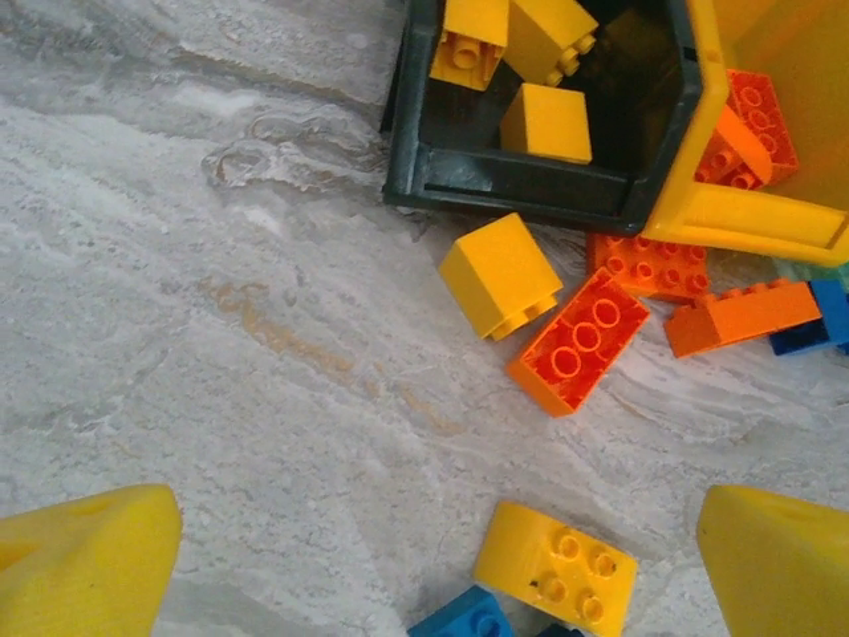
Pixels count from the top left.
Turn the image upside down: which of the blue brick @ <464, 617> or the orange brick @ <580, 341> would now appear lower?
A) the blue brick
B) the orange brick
B
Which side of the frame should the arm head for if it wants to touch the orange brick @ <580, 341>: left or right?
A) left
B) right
B
